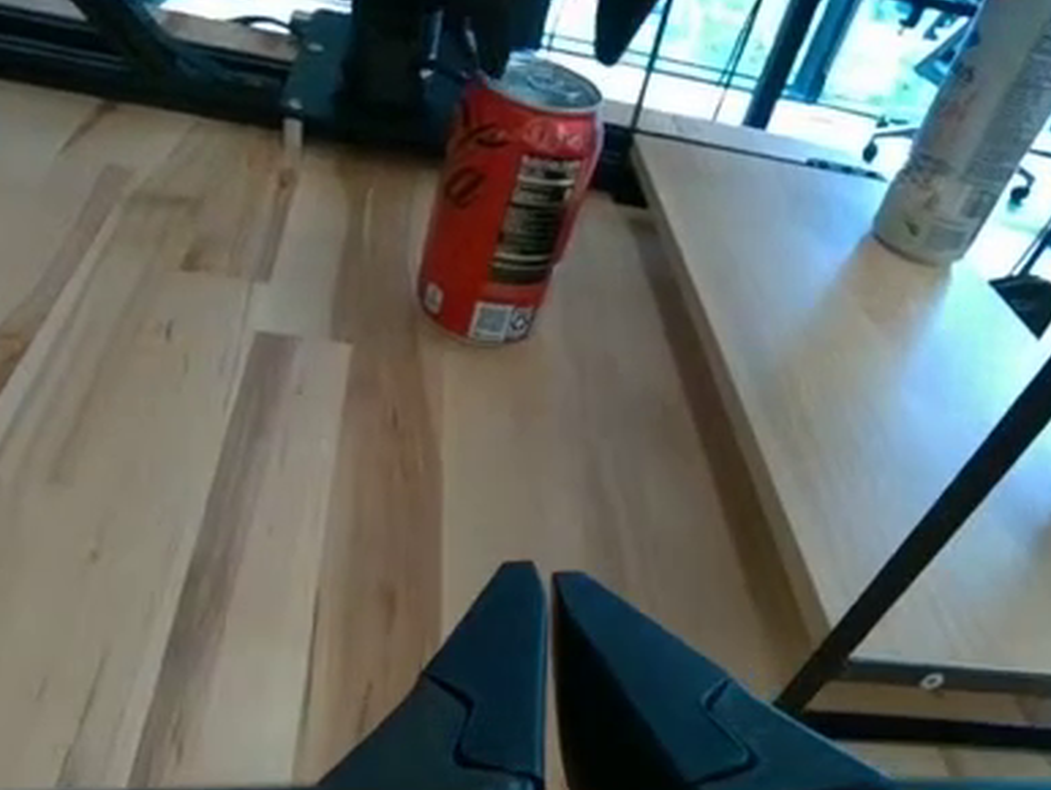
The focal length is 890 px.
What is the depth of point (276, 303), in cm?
42.7
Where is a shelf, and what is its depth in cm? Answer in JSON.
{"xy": [875, 423], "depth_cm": 37.6}
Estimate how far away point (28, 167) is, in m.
0.47
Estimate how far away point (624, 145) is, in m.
0.61
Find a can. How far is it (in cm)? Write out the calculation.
Pixel: (507, 200)
Edges: (475, 339), (545, 61)
Size in pixels = sqrt((545 - 475)**2 + (339 - 61)**2) = 287 px
Physical size ~ 12.7 cm
Depth = focal length * physical size / size in pixels = 890 * 12.7 / 287 = 39.4 cm
